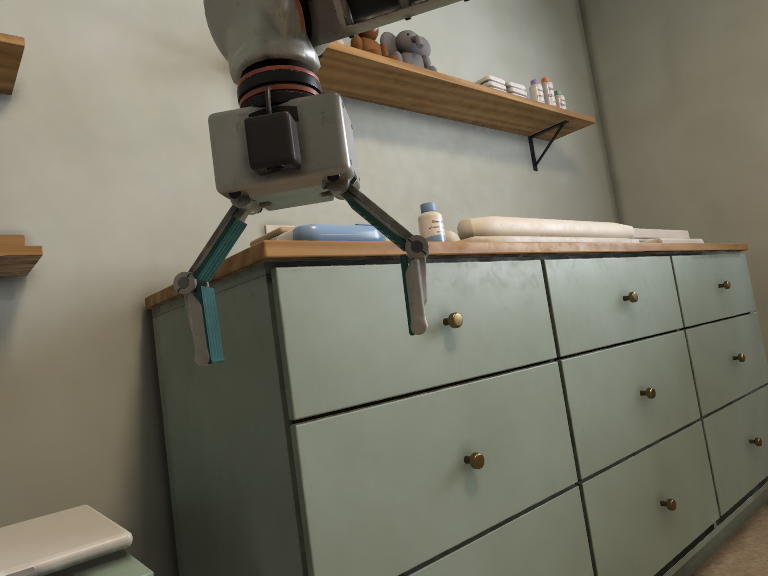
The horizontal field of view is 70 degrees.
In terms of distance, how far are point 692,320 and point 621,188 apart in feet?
3.60

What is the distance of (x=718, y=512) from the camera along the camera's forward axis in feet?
4.86

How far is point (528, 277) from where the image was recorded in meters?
1.10

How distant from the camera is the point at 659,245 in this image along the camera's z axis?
1.50 m

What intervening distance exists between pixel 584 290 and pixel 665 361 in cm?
39.2

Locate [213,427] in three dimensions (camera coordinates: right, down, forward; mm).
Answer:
(-285, 233, 913)

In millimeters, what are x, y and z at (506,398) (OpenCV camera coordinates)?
(224, 202, 999)

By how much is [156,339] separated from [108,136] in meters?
0.44

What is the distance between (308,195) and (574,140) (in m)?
2.24

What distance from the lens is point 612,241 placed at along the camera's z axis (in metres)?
1.45

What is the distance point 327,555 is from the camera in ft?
2.36

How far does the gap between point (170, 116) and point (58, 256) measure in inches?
15.85

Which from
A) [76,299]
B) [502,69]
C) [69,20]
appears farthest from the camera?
[502,69]

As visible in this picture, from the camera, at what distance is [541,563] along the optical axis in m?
0.99

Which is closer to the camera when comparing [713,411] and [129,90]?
[129,90]

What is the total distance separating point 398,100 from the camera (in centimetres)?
164.9

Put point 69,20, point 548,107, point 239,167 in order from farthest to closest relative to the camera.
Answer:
point 548,107 > point 69,20 > point 239,167

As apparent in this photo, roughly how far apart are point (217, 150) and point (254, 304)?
1.357 feet

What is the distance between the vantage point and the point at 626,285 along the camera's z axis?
1.36 metres

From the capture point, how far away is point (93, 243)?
1.09 m

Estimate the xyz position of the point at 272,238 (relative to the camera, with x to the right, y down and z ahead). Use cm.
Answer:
(-21.7, -9.6, 106.3)

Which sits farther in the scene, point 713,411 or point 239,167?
point 713,411

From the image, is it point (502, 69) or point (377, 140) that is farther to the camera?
point (502, 69)
